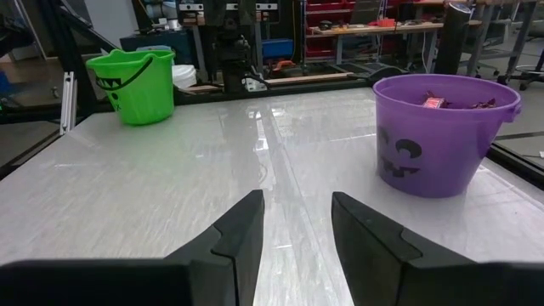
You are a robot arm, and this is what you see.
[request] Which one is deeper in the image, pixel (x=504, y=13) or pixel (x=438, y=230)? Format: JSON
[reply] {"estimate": "pixel (x=504, y=13)"}
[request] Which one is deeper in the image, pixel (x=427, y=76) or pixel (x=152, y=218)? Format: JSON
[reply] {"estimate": "pixel (x=427, y=76)"}
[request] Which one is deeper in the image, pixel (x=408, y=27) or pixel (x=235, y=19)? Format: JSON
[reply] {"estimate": "pixel (x=408, y=27)"}
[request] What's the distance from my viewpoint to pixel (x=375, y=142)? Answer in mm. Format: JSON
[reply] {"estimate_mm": 460}
